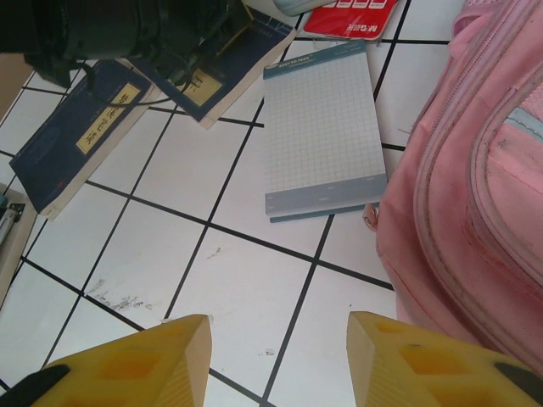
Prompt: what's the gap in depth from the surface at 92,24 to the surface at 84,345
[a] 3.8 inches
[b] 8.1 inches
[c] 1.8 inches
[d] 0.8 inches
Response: [a]

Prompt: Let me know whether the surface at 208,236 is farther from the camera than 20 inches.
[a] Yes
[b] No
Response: [b]

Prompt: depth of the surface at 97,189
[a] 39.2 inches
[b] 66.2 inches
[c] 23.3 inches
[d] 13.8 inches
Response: [d]

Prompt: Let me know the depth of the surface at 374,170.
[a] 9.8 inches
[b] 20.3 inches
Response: [a]

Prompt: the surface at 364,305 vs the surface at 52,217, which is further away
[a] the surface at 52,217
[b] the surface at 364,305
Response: [a]

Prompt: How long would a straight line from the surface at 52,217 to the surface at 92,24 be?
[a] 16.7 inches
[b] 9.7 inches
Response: [b]

